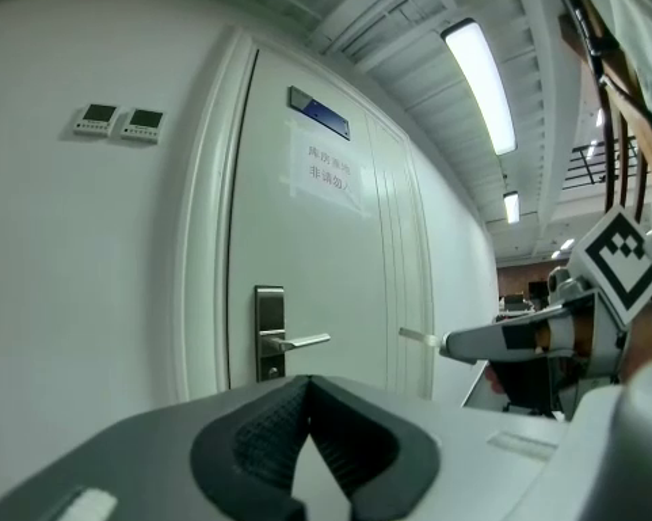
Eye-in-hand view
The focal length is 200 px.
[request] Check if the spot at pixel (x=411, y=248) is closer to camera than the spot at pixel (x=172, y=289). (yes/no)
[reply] No
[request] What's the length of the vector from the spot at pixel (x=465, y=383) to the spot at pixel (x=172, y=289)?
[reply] 2109 mm
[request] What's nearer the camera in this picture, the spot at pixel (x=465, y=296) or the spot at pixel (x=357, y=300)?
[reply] The spot at pixel (x=357, y=300)
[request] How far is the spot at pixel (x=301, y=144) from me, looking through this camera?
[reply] 581 mm
